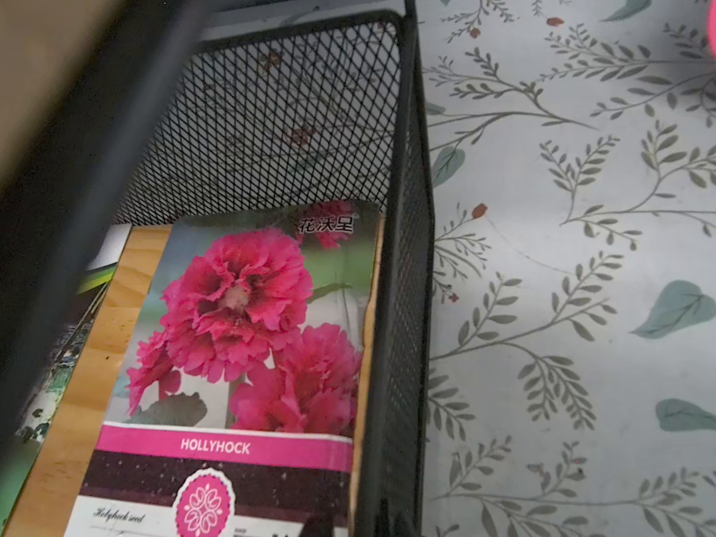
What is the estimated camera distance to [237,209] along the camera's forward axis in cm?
22.1

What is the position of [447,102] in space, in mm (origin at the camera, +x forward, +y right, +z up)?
(239, 50, 86)

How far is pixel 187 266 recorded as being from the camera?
20.7cm

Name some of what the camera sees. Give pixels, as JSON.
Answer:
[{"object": "shelf", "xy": [409, 255]}]

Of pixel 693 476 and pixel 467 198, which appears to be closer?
pixel 693 476

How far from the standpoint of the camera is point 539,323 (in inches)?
6.86

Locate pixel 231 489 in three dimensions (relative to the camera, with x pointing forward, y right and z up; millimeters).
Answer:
(154, -49, -80)

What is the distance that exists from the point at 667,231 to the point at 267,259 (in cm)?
17.8

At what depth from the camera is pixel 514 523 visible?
0.146 m

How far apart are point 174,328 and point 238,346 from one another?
36mm

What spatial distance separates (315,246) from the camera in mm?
198

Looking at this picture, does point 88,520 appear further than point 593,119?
No

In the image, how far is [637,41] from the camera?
0.224 metres

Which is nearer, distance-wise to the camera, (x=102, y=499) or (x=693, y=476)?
(x=693, y=476)

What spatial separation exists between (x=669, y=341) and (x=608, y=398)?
0.032 metres

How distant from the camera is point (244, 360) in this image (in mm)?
176

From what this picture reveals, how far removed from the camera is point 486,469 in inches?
6.11

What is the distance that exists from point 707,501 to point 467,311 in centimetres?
10.2
